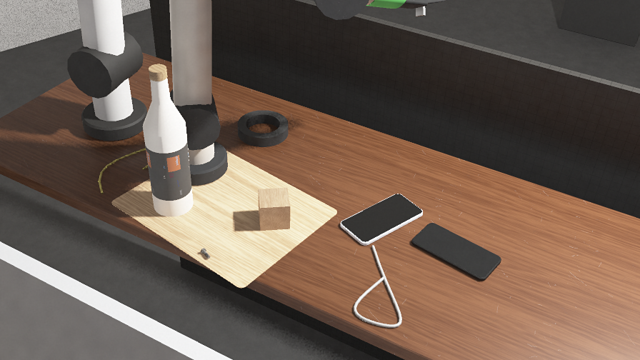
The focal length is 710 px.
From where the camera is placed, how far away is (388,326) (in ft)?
3.833

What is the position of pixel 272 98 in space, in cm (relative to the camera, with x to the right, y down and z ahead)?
(-11.5, -19.8, 172.9)

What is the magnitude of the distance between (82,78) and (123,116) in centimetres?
12.3

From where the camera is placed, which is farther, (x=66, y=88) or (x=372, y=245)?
(x=66, y=88)

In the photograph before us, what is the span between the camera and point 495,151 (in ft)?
5.420

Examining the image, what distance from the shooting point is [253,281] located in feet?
4.100

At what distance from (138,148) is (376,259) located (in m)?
0.595

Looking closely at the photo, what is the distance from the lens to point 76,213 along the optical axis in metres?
2.790

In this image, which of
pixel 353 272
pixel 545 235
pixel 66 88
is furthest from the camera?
pixel 66 88

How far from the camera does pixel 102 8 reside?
1.400 metres

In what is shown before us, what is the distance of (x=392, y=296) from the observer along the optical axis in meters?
1.221

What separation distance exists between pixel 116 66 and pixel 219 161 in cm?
29.1

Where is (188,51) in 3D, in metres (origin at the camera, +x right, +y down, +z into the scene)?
(-0.239, -0.232, 1.291)

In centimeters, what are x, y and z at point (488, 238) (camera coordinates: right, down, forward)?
(31.9, 11.2, 135.3)

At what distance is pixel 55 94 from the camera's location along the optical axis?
1707 millimetres

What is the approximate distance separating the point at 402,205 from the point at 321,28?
0.539 metres

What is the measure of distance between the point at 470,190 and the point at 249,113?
526 millimetres

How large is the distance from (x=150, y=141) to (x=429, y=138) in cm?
72.9

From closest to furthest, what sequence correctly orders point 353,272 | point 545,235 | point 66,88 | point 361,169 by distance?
point 353,272
point 545,235
point 361,169
point 66,88

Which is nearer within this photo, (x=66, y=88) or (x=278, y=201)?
(x=278, y=201)

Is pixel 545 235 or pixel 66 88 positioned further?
pixel 66 88

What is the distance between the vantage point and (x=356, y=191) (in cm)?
145.4

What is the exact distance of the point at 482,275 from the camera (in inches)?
49.74
